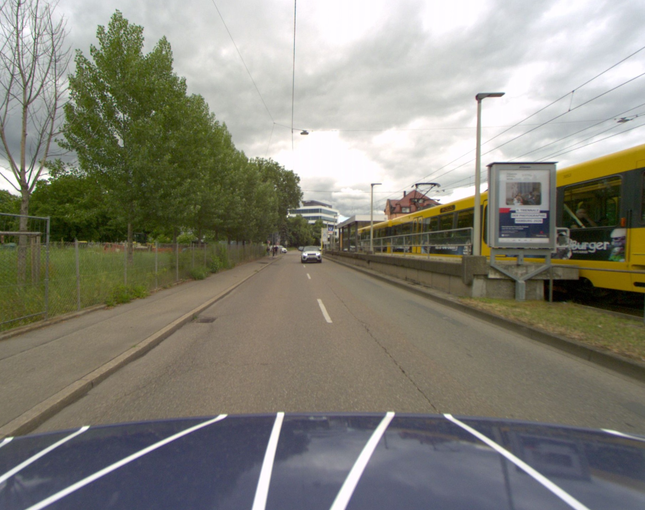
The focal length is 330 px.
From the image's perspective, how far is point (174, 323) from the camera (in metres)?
6.88

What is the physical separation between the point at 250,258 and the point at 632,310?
27197 millimetres

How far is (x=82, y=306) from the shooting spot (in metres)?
6.93

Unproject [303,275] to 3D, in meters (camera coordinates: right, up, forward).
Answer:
(-1.22, -1.11, 17.91)

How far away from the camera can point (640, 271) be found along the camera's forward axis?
293 inches

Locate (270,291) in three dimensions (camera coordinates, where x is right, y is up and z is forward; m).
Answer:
(-2.07, -1.38, 12.14)

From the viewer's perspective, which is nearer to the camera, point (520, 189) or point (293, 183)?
point (520, 189)

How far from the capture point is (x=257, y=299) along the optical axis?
10.5m

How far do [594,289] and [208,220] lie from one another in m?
15.8

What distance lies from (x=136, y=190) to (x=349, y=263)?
57.5 feet

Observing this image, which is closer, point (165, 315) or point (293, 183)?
point (165, 315)

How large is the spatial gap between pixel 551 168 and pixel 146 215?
12591 mm

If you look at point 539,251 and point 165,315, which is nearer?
point 165,315

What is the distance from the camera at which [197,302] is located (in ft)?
31.0

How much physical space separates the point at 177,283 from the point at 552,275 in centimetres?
1179

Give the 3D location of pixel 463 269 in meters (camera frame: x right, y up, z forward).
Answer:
(3.40, -0.35, 8.65)

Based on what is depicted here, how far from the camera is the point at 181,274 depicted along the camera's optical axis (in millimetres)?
13456

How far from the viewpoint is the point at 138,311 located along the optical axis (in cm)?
783

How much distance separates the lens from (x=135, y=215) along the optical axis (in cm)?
1076

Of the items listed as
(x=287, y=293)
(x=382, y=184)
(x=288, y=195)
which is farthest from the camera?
(x=288, y=195)

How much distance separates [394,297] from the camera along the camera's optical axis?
1048cm

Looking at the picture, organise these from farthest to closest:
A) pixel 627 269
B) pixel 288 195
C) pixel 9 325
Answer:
pixel 288 195, pixel 627 269, pixel 9 325

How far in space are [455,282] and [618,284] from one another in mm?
3074
